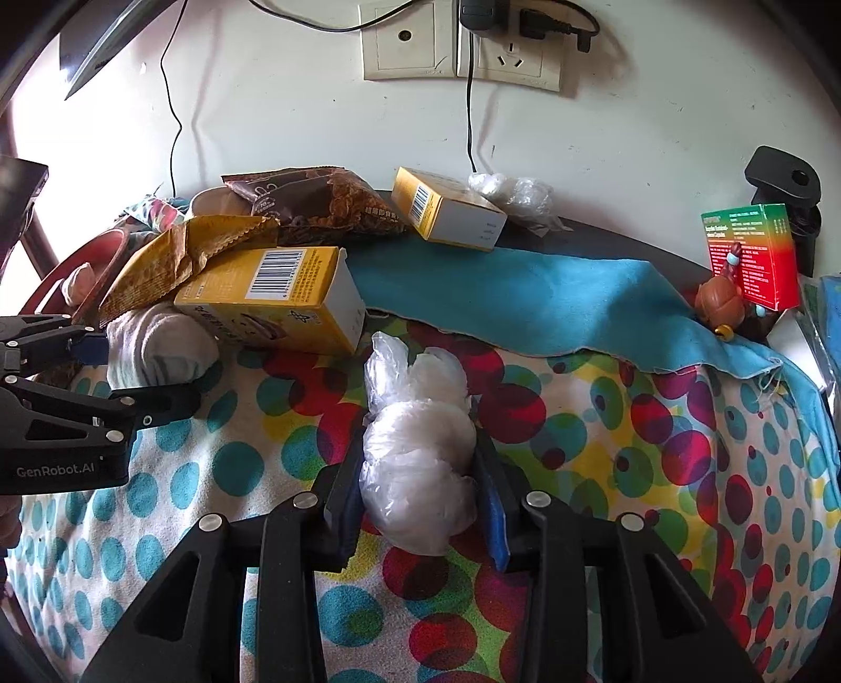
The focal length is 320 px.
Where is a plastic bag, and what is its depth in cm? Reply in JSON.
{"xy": [419, 496], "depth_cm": 8.3}
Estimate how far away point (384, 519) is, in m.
0.083
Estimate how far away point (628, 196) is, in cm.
42.2
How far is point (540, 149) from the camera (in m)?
0.417
